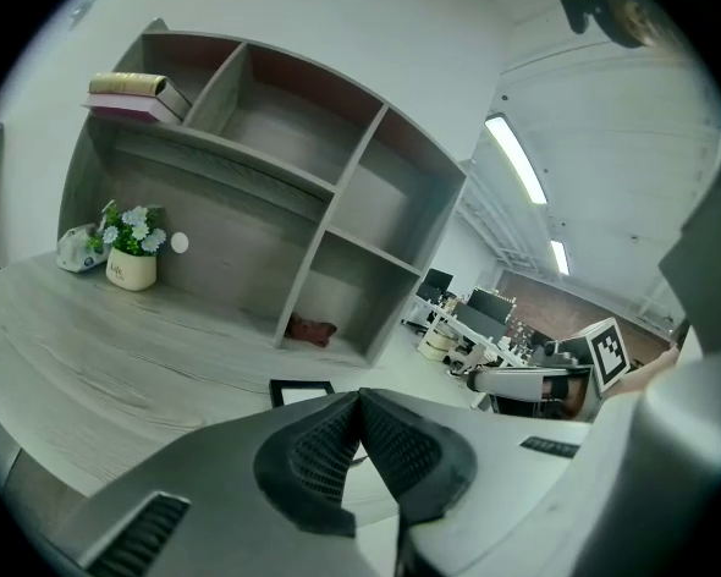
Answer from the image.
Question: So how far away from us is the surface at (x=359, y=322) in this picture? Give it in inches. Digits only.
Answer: 22.6

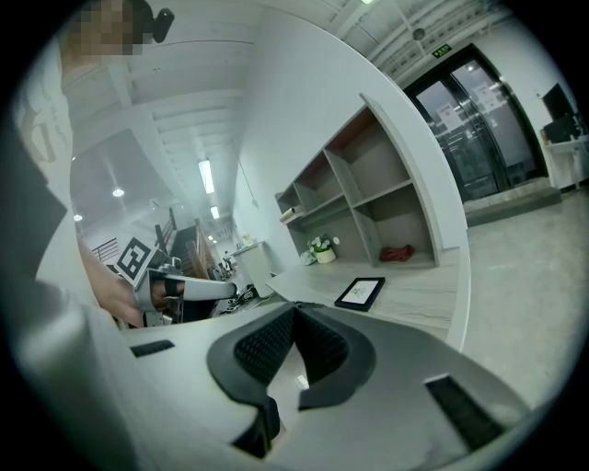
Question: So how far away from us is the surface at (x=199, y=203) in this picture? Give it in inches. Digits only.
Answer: 130.5

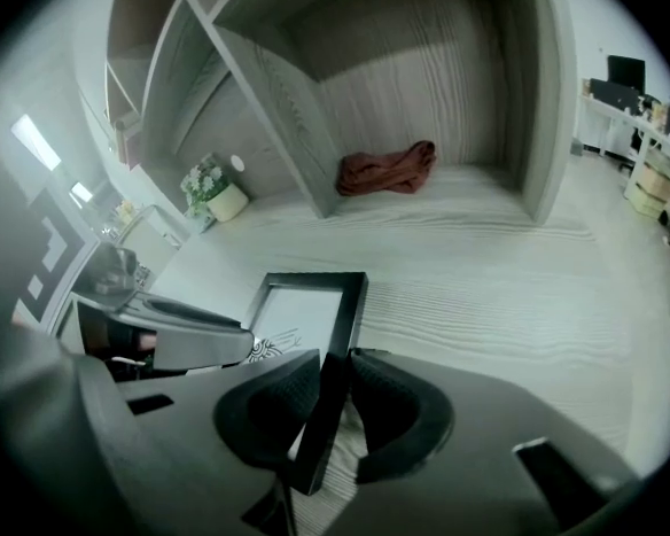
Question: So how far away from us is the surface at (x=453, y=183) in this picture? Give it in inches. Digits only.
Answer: 7.1

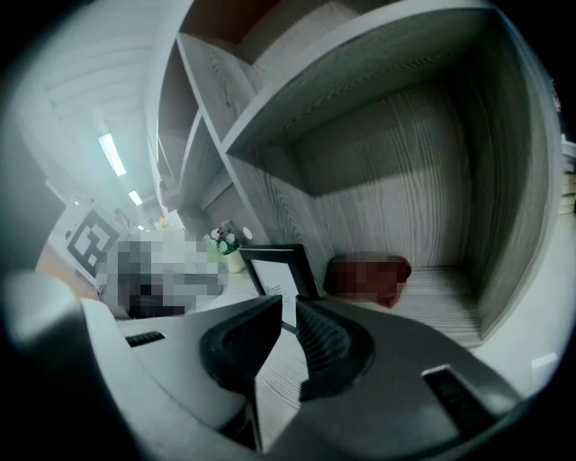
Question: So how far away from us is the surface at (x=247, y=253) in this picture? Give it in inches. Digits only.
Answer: 7.2

